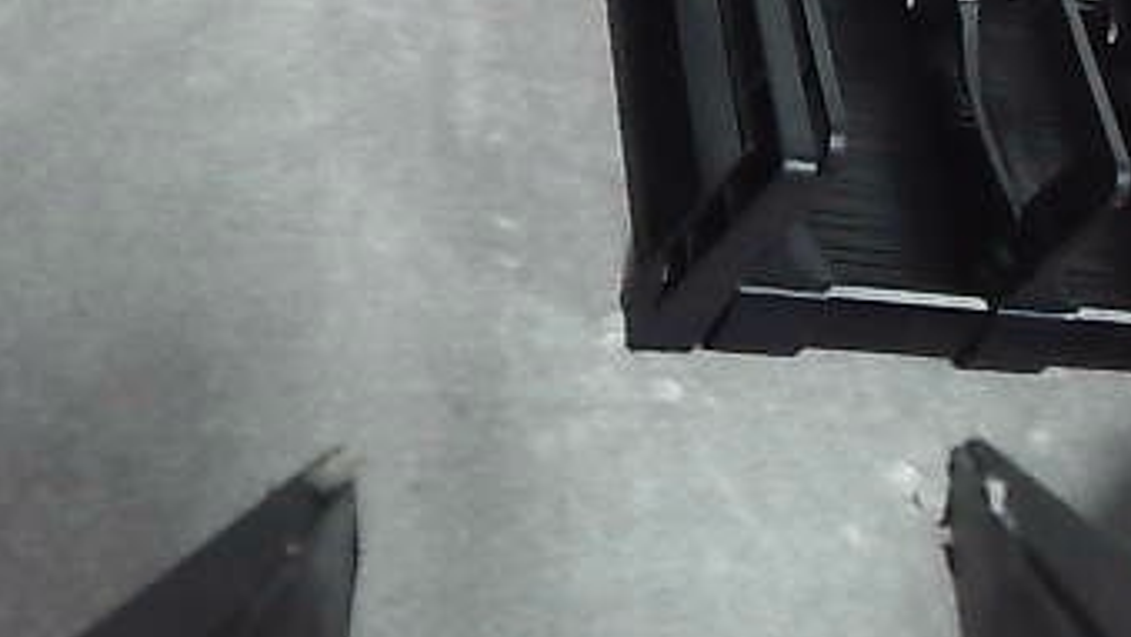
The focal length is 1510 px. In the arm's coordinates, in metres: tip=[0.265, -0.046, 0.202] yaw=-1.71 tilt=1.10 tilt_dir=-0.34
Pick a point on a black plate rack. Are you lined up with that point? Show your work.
Black plate rack: pixel (1035, 168)
Spot straight below the gripper: below the image
Error right in the image ≈ 0.146 m
Error up in the image ≈ 0.176 m
Image right, in the arm's axes = (cos(yaw), sin(yaw)) = (cos(-1.71), sin(-1.71)) = (-0.139, -0.990)
Image up, in the arm's axes = (-sin(yaw), cos(yaw)) = (0.990, -0.139)
Move = error right × image right + error up × image up = 0.146 × (-0.139, -0.990) + 0.176 × (0.990, -0.139) = (0.154, -0.169) m
New position = tip + move = (0.265, -0.046) + (0.154, -0.169) = (0.419, -0.215) m
Length of the move = √(0.154² + (-0.169)²) = 0.229 m
Lined up (within 0.02 m)? 0.229 ≥ 0.02, so no
